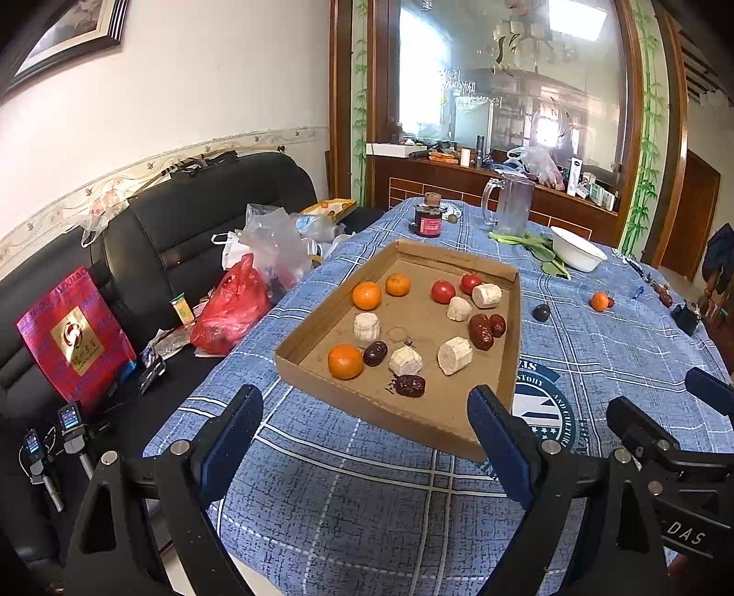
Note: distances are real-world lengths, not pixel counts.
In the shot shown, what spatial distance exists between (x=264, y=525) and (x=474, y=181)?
4.064 ft

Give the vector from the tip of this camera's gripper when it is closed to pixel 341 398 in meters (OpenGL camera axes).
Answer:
(-0.020, -0.038, -0.091)

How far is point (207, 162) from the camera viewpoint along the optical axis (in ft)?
3.238

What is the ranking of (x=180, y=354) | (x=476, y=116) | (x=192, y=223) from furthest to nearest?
(x=476, y=116), (x=192, y=223), (x=180, y=354)

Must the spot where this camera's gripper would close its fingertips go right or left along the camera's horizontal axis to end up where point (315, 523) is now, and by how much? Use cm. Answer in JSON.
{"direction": "left", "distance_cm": 3.3}

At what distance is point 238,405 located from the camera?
0.291 feet

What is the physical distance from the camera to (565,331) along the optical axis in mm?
323

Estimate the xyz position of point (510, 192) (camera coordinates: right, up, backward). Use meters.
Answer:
(0.315, 0.252, -0.516)

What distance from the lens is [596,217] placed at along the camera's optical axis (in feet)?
2.674

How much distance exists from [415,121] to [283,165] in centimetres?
72.7

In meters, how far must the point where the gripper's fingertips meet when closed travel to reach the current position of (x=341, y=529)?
0.113

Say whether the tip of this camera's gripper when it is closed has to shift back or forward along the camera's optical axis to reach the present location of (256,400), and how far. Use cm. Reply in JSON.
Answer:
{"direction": "back", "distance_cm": 3.1}

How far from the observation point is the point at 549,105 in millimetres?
793

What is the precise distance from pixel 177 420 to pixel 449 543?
24.9 centimetres

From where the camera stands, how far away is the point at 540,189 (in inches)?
35.04

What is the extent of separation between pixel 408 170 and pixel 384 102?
42.2 centimetres

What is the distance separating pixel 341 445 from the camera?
20.5cm

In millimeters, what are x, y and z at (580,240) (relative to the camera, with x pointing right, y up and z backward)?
(511, 164, -515)

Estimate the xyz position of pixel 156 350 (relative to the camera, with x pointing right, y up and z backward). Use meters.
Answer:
(-0.648, -0.128, -0.688)

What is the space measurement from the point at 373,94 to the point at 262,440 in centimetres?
146.1

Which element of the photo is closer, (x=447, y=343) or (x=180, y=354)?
(x=447, y=343)

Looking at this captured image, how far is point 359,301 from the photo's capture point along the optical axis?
1.112 feet

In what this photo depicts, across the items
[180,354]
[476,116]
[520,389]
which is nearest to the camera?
[520,389]

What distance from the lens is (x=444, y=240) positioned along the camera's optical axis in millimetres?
543

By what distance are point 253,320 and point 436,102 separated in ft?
4.396

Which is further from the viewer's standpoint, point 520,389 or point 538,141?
point 538,141

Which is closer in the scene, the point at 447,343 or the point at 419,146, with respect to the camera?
the point at 447,343
